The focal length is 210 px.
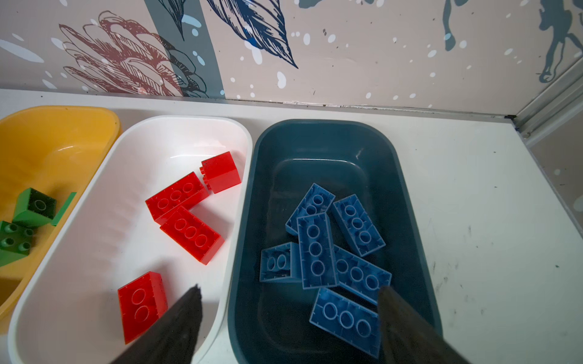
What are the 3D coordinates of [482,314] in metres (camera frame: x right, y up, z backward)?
(0.200, -0.130, -0.217)

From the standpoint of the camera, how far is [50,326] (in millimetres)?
171

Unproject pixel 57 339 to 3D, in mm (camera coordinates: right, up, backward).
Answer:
(-194, -122, -171)

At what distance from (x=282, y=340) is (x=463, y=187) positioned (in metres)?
0.300

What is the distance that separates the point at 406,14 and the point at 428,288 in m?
0.325

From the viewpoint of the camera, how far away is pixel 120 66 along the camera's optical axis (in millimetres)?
375

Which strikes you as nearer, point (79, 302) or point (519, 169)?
point (79, 302)

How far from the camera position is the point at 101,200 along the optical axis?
22.0 centimetres

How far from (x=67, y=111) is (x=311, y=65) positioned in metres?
0.356

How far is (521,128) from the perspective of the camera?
37.5 cm

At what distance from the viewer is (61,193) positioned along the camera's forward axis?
27.6 centimetres

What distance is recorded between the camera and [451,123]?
35.0 cm

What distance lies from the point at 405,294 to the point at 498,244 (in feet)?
0.530

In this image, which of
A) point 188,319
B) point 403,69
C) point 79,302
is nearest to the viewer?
point 188,319

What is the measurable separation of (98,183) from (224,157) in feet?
0.436

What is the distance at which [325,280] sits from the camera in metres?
0.191

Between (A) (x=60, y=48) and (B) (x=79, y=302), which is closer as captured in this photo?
(B) (x=79, y=302)

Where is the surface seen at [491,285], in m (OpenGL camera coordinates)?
(0.223, -0.108, -0.231)

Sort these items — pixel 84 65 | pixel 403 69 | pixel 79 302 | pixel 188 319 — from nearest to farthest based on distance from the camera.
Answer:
pixel 188 319 < pixel 79 302 < pixel 403 69 < pixel 84 65

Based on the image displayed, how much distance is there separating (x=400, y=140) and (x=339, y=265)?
22.2 cm

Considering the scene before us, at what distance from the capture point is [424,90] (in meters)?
0.365

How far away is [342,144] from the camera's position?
28.0 centimetres

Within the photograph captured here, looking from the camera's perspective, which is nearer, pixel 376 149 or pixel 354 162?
pixel 376 149
